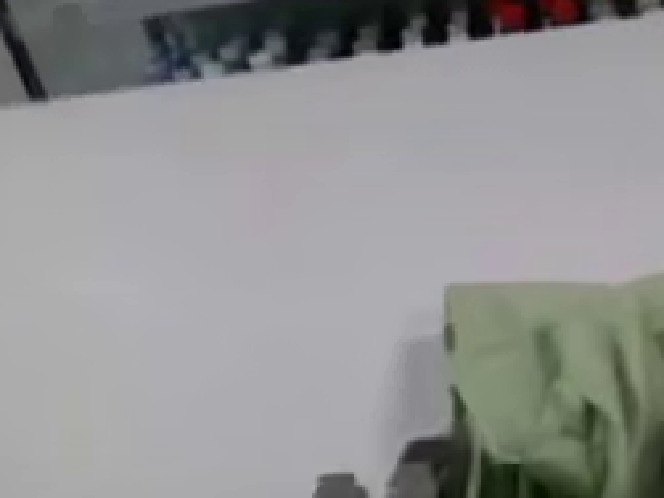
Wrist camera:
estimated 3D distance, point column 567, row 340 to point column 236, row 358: 0.131 meters
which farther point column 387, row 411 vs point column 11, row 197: point column 11, row 197
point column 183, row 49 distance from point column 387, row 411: 1.345 meters
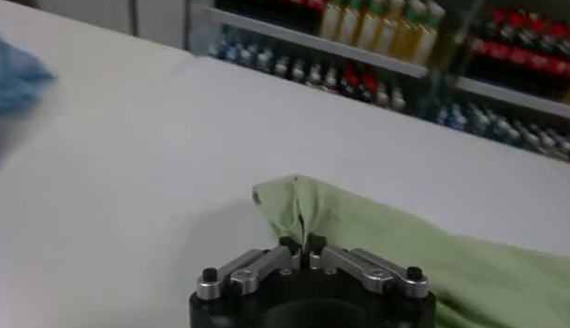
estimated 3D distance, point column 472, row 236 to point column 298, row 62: 1.173 meters
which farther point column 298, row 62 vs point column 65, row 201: point column 298, row 62
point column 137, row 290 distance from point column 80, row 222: 0.083 meters
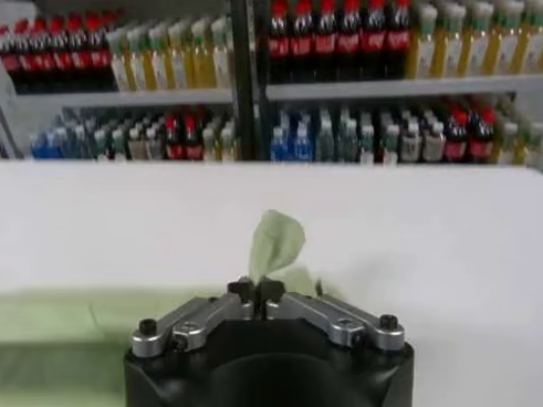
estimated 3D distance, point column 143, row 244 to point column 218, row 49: 0.947 meters
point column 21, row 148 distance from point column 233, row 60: 1.608 meters
